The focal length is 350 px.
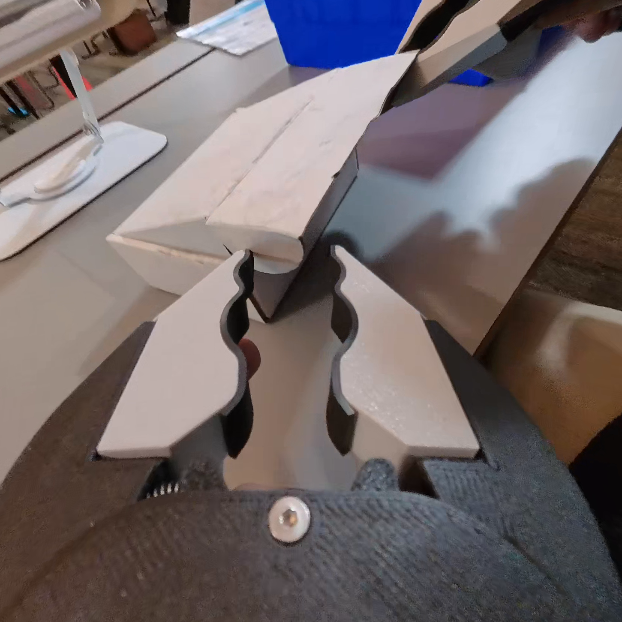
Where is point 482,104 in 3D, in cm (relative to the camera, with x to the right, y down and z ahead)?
(14.6, -18.0, 29.1)

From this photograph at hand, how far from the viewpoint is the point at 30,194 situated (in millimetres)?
373

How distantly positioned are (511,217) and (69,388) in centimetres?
29.8

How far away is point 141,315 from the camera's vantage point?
238 millimetres

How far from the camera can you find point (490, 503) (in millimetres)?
60

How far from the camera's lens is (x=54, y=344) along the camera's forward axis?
24.1cm

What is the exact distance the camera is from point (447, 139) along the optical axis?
274mm

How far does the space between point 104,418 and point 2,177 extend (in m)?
0.574

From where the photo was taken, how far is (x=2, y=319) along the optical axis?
0.884 ft

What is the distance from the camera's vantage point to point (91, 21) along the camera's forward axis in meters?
0.274

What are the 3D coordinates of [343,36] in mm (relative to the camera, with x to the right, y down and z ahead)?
(34, -299, 351)

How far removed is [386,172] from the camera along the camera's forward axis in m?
0.269

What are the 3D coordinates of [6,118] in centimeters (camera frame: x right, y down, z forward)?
(-302.7, -193.0, 312.3)

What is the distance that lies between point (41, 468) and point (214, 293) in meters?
0.056

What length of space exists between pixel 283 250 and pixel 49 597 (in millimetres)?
112

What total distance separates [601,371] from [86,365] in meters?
0.331

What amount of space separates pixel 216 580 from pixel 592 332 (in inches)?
11.36

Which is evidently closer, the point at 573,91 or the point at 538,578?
the point at 538,578

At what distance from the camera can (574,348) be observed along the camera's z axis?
0.245 metres
